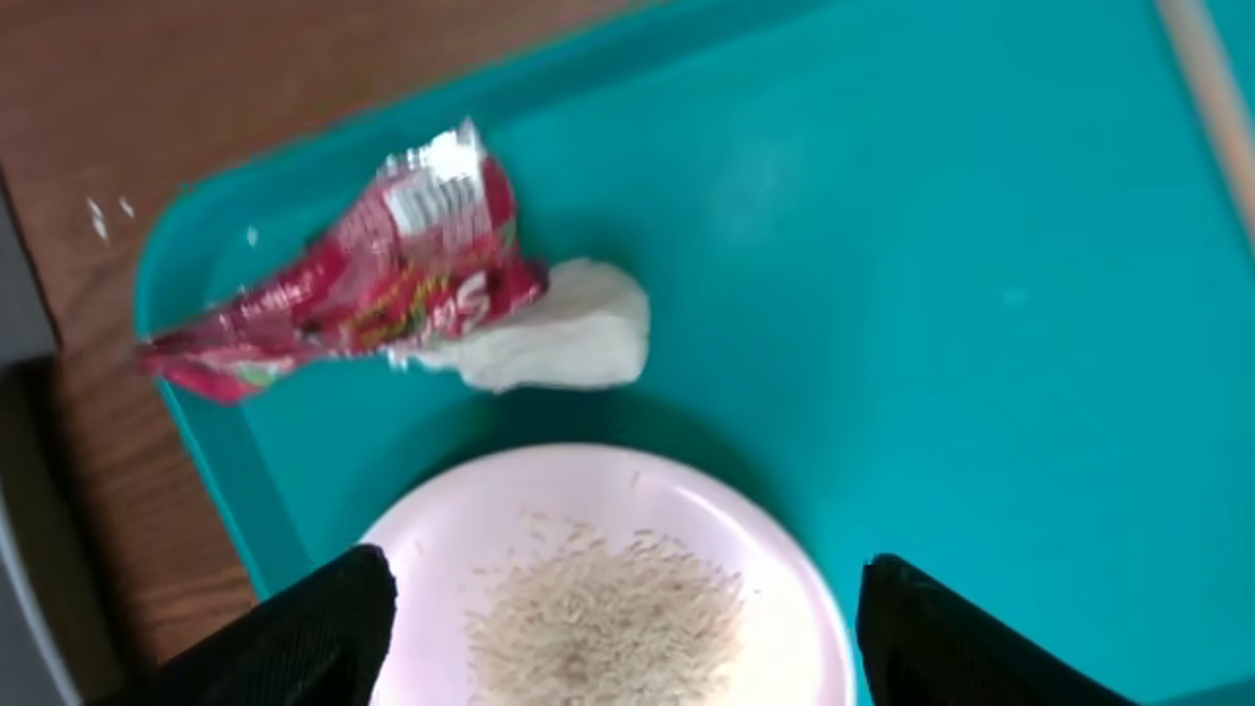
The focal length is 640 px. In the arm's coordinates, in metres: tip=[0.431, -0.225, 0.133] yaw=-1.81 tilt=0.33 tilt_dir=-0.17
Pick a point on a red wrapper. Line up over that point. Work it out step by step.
Red wrapper: pixel (412, 275)
Where the gripper would land: (634, 403)
Error right in the image ≈ -0.066 m
Error up in the image ≈ 0.045 m
Image right, in the arm's axes = (cos(yaw), sin(yaw)) = (cos(-1.81), sin(-1.81)) = (-0.237, -0.972)
Image up, in the arm's axes = (-sin(yaw), cos(yaw)) = (0.972, -0.237)
Move = error right × image right + error up × image up = -0.066 × (-0.237, -0.972) + 0.045 × (0.972, -0.237) = (0.059, 0.053) m
Goal = tip + move = (0.431, -0.225) + (0.059, 0.053) = (0.490, -0.172) m
Distance to move = √(0.059² + 0.053²) = 0.079 m
Lined up before moving (within 0.02 m)? 0.079 ≥ 0.02, so no
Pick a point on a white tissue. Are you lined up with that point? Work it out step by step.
White tissue: pixel (569, 344)
Where the gripper would land: (634, 403)
Error right in the image ≈ -0.019 m
Error up in the image ≈ 0.025 m
Image right, in the arm's axes = (cos(yaw), sin(yaw)) = (cos(-1.81), sin(-1.81)) = (-0.237, -0.972)
Image up, in the arm's axes = (-sin(yaw), cos(yaw)) = (0.972, -0.237)
Move = error right × image right + error up × image up = -0.019 × (-0.237, -0.972) + 0.025 × (0.972, -0.237) = (0.029, 0.013) m
Goal = tip + move = (0.431, -0.225) + (0.029, 0.013) = (0.460, -0.212) m
Distance to move = √(0.029² + 0.013²) = 0.032 m
Lined up (within 0.02 m)? 0.032 ≥ 0.02, so no
